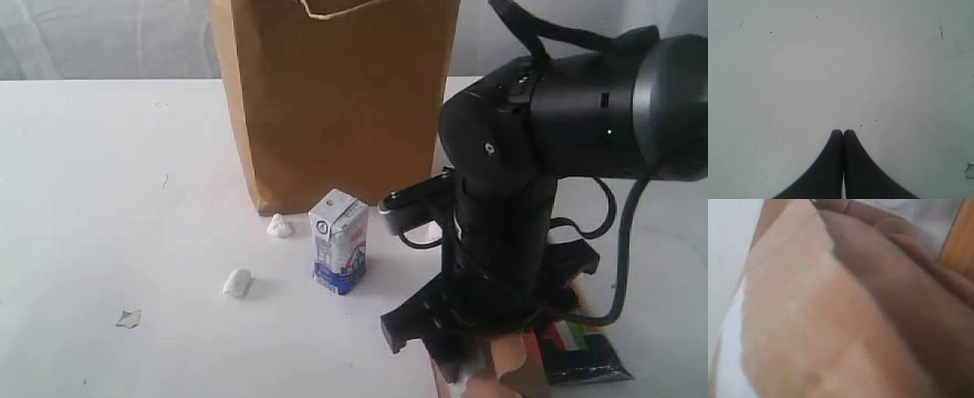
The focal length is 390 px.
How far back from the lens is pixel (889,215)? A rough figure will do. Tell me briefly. Roughly 16 cm.
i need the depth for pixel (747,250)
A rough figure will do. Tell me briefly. About 16 cm from the camera.
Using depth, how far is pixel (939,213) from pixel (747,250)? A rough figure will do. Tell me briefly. Best guess: 8 cm.
